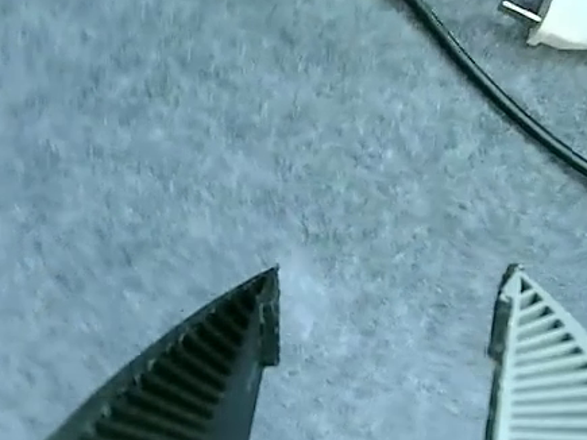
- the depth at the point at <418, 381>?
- 221 mm
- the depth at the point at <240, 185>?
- 227 mm
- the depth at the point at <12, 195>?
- 231 mm
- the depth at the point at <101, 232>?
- 229 mm
